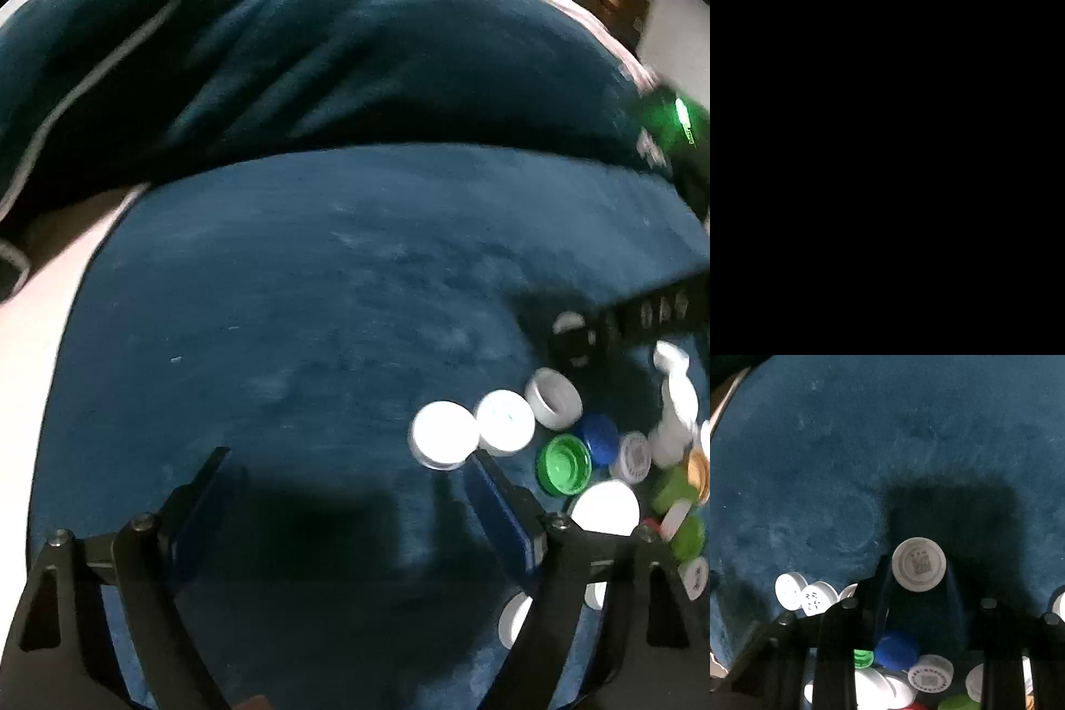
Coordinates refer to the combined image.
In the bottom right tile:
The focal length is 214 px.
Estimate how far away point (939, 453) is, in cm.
15.6
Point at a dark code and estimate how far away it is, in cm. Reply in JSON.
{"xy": [918, 564], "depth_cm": 12.1}
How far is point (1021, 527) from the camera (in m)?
0.140
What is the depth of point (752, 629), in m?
0.165
